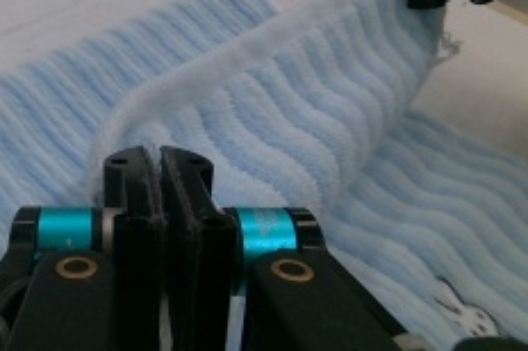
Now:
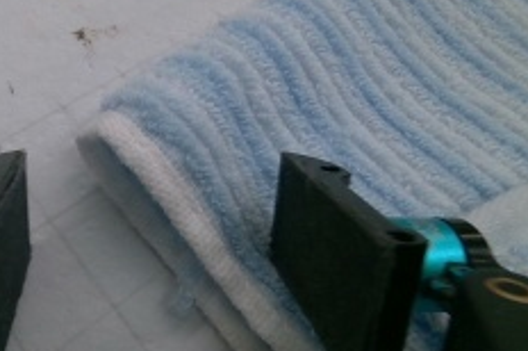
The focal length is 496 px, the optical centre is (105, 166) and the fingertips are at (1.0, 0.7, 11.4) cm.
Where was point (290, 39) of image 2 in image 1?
out of view
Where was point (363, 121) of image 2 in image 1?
[41, 146]
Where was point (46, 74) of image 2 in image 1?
out of view
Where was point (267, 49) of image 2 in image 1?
out of view
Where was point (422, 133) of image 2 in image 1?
[78, 153]
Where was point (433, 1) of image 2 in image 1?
[101, 80]
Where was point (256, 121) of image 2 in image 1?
out of view
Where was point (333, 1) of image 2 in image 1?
[28, 80]
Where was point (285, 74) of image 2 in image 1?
out of view
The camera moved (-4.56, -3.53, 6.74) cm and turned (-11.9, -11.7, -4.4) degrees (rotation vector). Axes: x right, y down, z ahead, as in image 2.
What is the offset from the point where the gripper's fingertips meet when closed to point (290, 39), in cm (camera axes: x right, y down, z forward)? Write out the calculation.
Match in image 1: out of view, so can't triangulate
Estimated depth ≈ 13.0 cm
Right of the camera = (x - centre x) × depth / focal length = (290 - 105) × 13.0 / 496 = 4.8 cm
Down from the camera = (y - centre y) × depth / focal length = (39 - 166) × 13.0 / 496 = -3.3 cm
Offset = (right, down, depth) - fingertips = (4.8, -3.3, 13.0) - (1.0, 0.7, 11.4) = (3.8, -4.0, 1.6) cm
Would the fingertips close on that exact spot? no
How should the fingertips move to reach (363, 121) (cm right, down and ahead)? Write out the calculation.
Match in image 1: (41, 146)
Lens distortion: small
With the camera's turn undone = (41, 146) rotated by (11.9, 11.7, 4.4) degrees = (148, 39)
Disparity in x = 148 - 363 = -215 px
Pixels from centre = 148 - 105 = 43 px
Depth = (focal length × move right - pixels from centre × move ahead) / disparity = (496 × (-4.56) - 43 × 6.74) / (-215) = (-2261.76 - 289.82) / (-215) = -2551.58 / (-215) = 11.9 cm
Right of the camera = (x - centre x) × depth / focal length = (363 - 105) × 11.9 / 496 = 6.2 cm
Down from the camera = (y - centre y) × depth / focal length = (121 - 166) × 11.9 / 496 = -1.1 cm
Offset = (right, down, depth) - fingertips = (6.2, -1.1, 11.9) - (1.0, 0.7, 11.4) = (5.2, -1.8, 0.5) cm
Would the fingertips close on that exact spot? no
